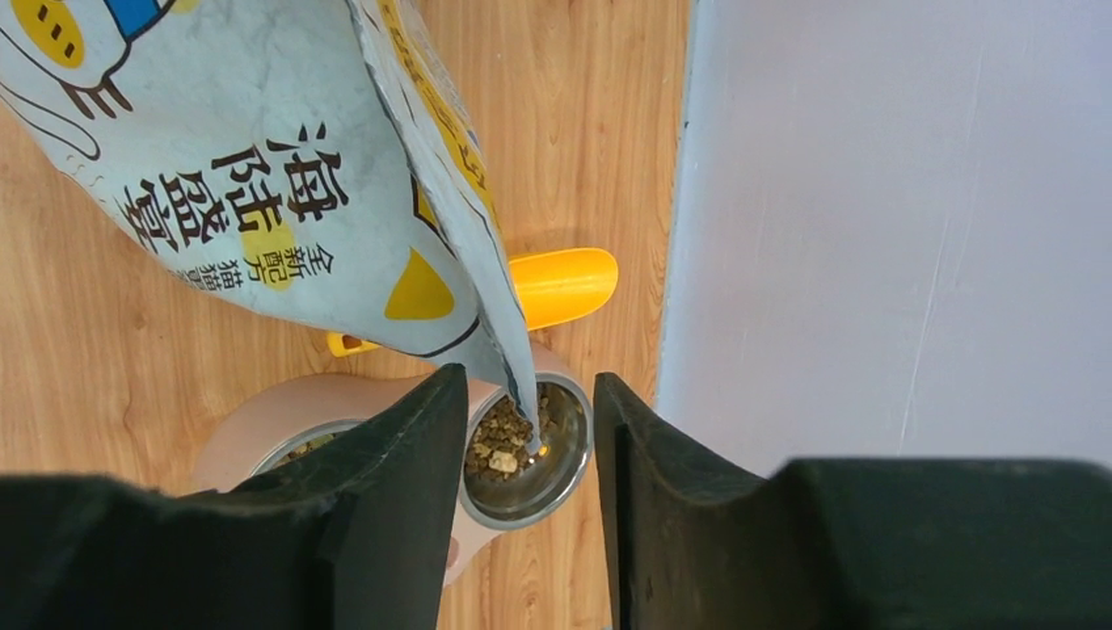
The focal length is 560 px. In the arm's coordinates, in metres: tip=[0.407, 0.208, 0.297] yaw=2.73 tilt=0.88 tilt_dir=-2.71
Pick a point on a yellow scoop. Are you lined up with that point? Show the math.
Yellow scoop: at (565, 278)
Going straight down, the gripper lands at: (527, 379)
Offset right in the image ~ 0.191 m
Offset up in the image ~ -0.032 m (measured parallel to the ground, though from here the point appears above the landing spot)
Image right, in the arm's axes = (cos(yaw), sin(yaw)) = (cos(2.73), sin(2.73)) = (-0.916, 0.400)
Image up, in the arm's axes = (-sin(yaw), cos(yaw)) = (-0.400, -0.916)
Move = offset right * image right + offset up * image up = 0.191 * (-0.916, 0.400) + (-0.032) * (-0.400, -0.916) = (-0.162, 0.106) m
Goal = tip + move = (0.407, 0.208) + (-0.162, 0.106) = (0.245, 0.314) m
Length of the move = sqrt((-0.162)**2 + 0.106**2) = 0.194 m
Lined up (within 0.02 m)? 0.194 >= 0.02, so no
